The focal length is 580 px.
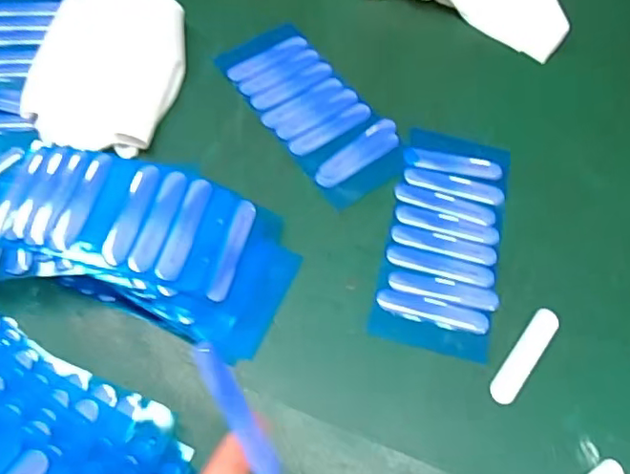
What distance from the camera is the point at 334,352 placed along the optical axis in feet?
0.854

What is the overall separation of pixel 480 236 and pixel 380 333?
0.241 feet

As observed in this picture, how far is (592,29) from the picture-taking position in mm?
1208

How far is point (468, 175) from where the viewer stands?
12.06 inches

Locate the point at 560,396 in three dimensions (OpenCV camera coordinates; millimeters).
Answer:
(108, 70, 258)

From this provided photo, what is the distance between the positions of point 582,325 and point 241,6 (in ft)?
0.864

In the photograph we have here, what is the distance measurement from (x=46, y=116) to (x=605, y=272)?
0.289 metres

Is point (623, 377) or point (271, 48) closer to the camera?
point (623, 377)

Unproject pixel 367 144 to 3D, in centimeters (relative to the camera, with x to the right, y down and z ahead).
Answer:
(2.8, -4.9, 31.2)

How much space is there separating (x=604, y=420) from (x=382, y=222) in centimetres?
13.2

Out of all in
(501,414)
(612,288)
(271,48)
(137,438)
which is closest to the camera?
(137,438)

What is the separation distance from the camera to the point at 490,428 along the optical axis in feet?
0.821

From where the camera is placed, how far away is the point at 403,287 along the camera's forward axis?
278 mm

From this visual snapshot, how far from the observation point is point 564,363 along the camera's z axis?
0.869 ft

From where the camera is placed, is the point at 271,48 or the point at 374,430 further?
the point at 271,48

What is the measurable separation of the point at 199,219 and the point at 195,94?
0.094 meters

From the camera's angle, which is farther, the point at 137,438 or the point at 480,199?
the point at 480,199

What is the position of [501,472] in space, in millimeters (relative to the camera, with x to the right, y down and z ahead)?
(77, 98, 243)

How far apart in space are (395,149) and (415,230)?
4.8cm

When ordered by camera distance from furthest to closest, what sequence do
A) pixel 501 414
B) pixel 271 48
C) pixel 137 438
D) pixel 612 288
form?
1. pixel 271 48
2. pixel 612 288
3. pixel 501 414
4. pixel 137 438

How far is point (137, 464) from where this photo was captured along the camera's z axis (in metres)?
0.220

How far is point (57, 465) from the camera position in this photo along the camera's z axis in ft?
0.657

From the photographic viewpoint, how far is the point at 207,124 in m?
0.315
